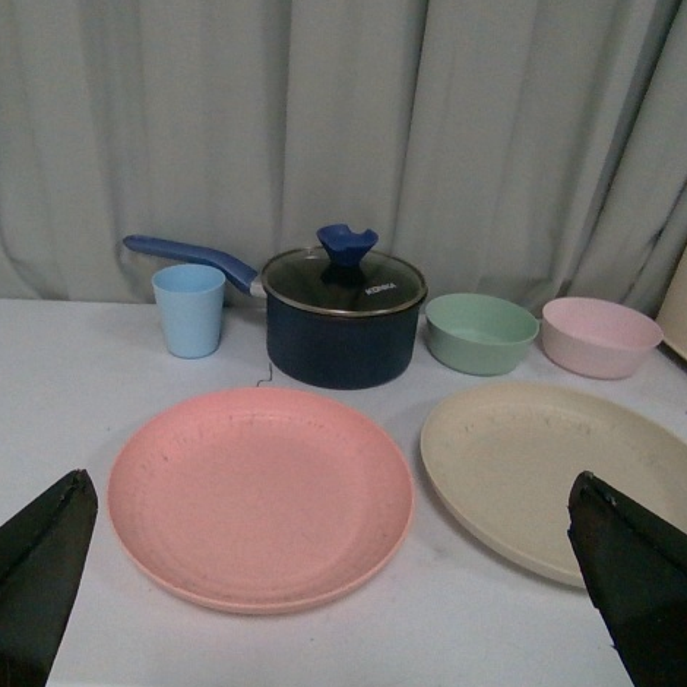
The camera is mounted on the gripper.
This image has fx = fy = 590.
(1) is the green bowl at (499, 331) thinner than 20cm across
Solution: yes
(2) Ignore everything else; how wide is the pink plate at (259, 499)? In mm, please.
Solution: 220mm
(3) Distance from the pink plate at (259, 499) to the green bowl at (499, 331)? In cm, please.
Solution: 37.7cm
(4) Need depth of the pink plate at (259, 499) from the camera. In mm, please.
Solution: 454mm
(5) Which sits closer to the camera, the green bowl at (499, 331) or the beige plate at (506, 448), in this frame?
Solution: the beige plate
